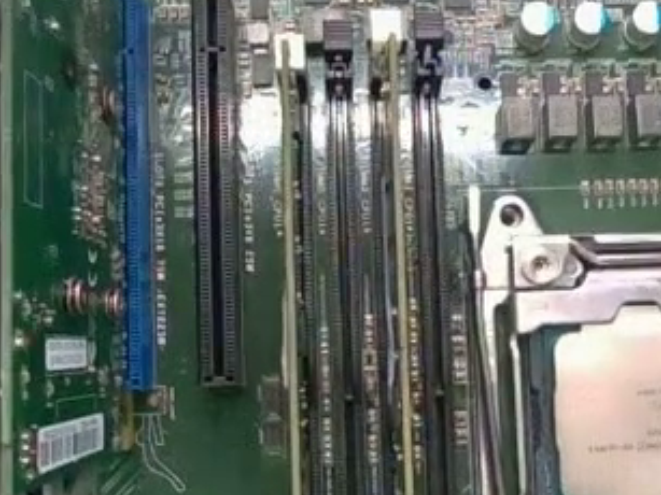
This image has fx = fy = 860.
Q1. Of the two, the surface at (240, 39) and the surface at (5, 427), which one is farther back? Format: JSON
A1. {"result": "surface at (240, 39)"}

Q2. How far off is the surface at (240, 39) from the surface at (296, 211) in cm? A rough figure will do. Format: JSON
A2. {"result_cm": 4}

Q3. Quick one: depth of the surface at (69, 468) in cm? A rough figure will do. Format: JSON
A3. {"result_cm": 15}

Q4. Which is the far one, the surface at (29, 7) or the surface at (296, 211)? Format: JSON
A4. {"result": "surface at (296, 211)"}

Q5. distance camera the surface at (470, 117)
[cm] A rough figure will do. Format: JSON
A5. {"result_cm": 20}

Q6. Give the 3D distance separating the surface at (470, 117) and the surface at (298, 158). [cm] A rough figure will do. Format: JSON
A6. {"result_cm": 4}

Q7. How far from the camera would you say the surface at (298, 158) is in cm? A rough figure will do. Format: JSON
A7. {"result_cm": 20}

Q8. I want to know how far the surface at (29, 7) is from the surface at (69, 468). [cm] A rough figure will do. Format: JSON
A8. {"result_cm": 8}

